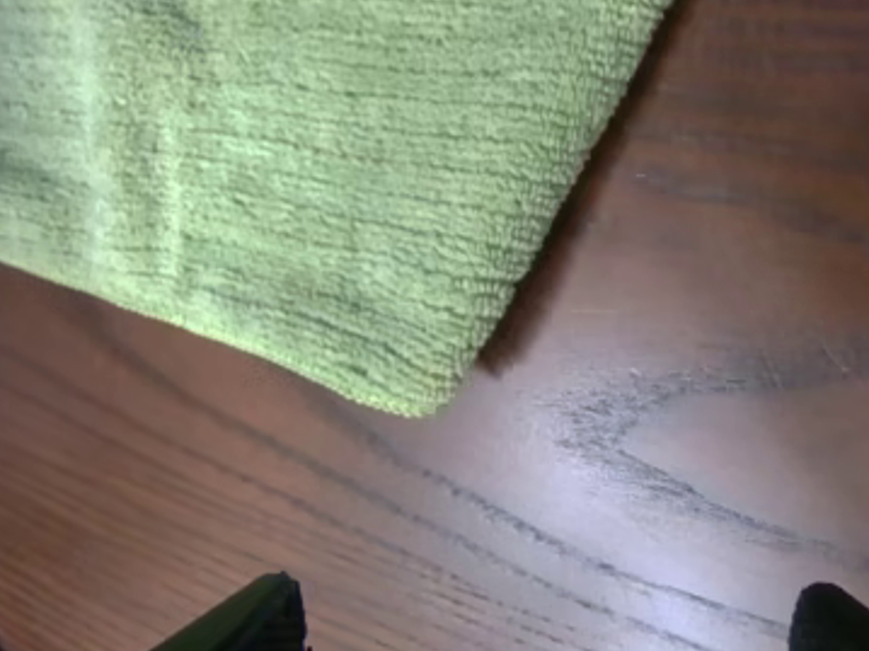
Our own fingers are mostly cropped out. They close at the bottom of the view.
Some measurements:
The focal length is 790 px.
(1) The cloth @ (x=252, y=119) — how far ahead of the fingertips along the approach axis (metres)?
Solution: 0.137
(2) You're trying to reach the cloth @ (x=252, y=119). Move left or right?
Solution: left
